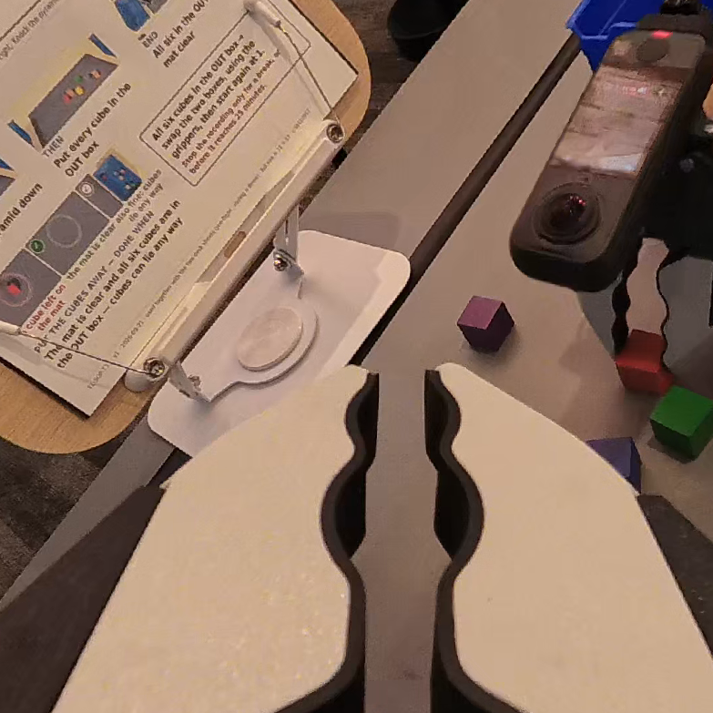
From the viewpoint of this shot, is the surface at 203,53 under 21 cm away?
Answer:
no
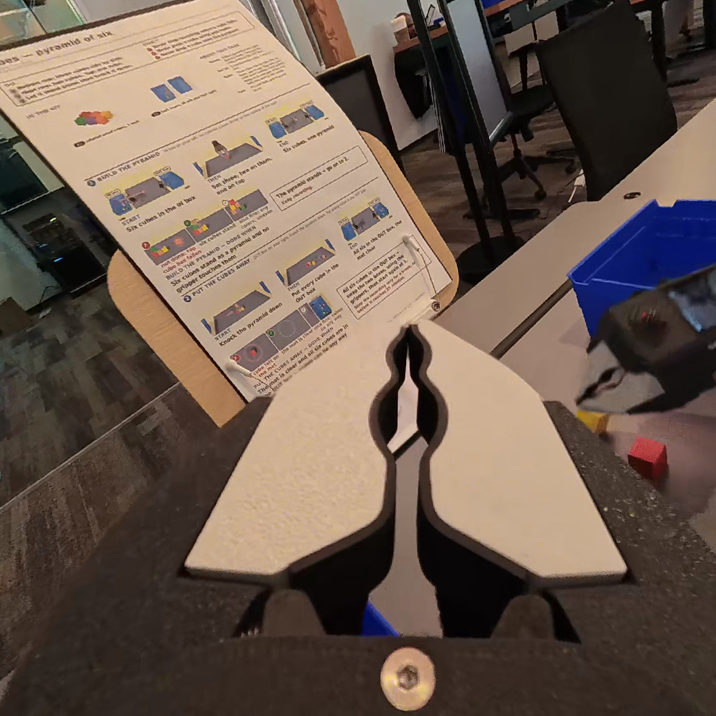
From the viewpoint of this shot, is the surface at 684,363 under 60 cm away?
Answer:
yes
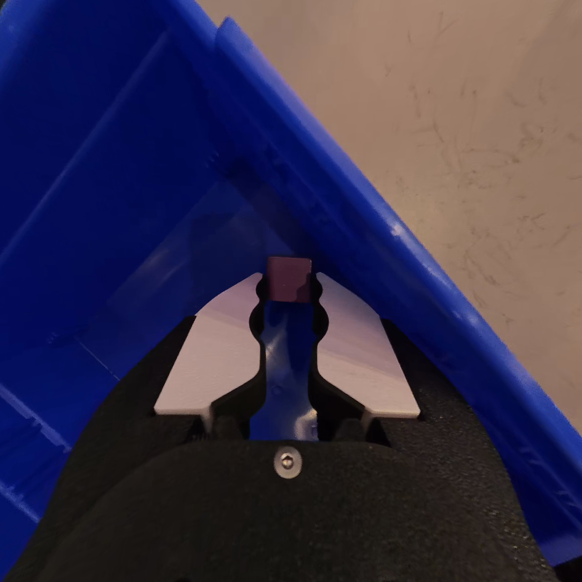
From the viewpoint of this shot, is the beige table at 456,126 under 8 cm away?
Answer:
no
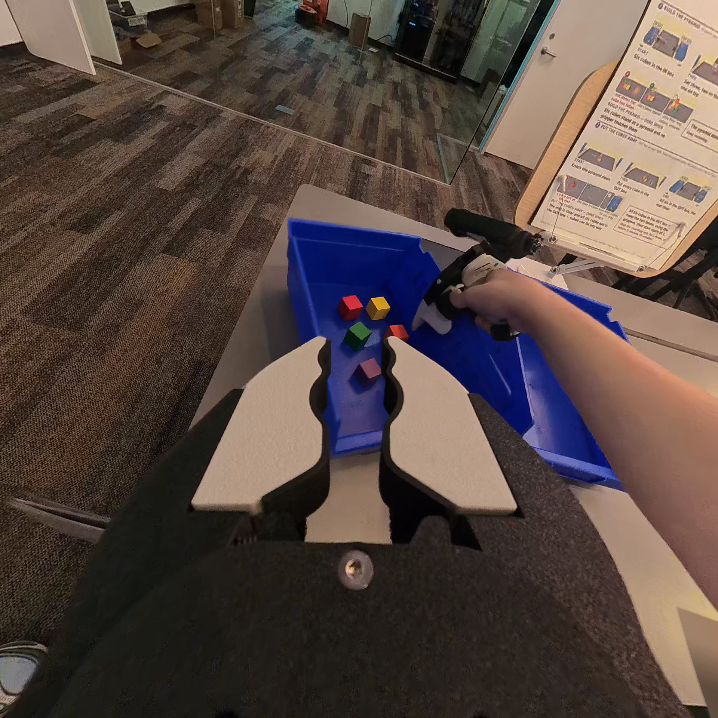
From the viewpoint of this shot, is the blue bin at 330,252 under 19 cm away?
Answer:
no
